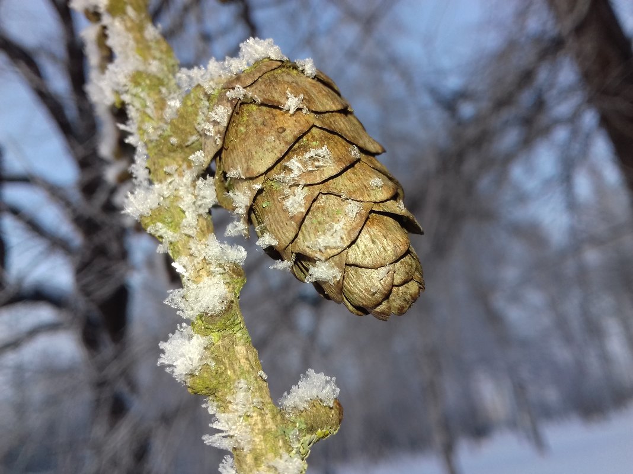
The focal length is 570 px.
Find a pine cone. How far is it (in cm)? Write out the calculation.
Pixel: (315, 187)
Endpoints: (235, 77), (403, 312)
Apparent size = √((403 - 235)² + (312 - 77)²) = 289 px
True size ≈ 3.1 cm
Depth = focal length · true size / apparent size = 570 · 3.1 / 289 = 6.1 cm
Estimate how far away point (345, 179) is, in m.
0.06
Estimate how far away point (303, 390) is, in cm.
6.3
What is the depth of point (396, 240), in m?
0.06
